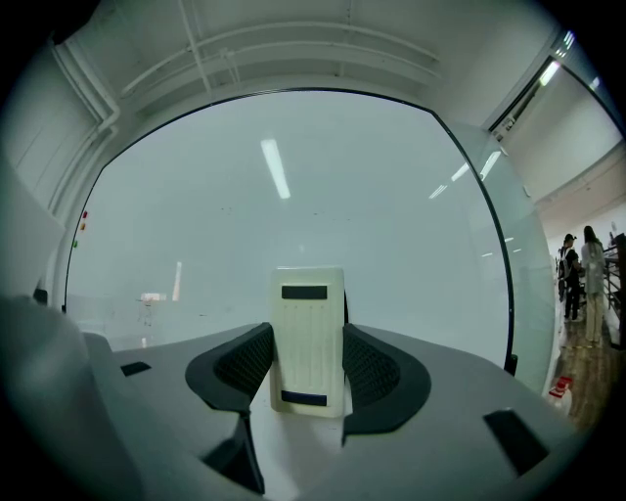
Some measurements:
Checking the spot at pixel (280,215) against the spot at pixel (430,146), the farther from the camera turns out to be the spot at pixel (430,146).
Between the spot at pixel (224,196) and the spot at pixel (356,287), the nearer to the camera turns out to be the spot at pixel (356,287).
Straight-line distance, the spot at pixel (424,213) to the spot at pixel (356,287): 124 millimetres.
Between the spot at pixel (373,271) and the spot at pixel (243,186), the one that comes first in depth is the spot at pixel (373,271).
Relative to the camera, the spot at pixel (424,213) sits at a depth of 150 millimetres.
